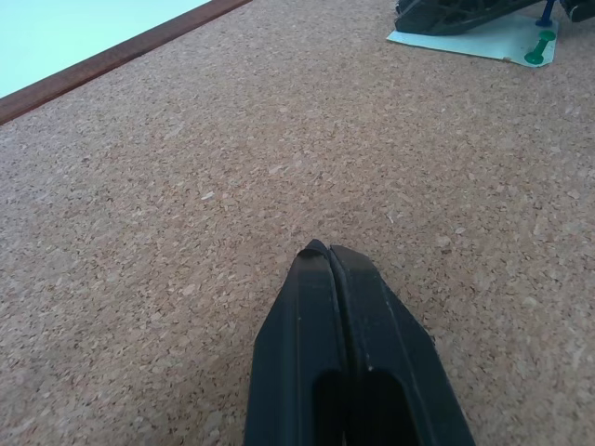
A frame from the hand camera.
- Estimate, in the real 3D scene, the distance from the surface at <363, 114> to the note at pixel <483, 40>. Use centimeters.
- 8.3 cm
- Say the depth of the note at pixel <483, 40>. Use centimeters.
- 17.6 cm
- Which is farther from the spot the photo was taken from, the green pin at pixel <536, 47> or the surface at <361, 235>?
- the green pin at pixel <536, 47>
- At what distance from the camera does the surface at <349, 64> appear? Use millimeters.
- 172 mm
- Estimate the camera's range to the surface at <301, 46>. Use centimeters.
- 18.5 cm
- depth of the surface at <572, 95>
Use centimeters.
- 14.7 cm
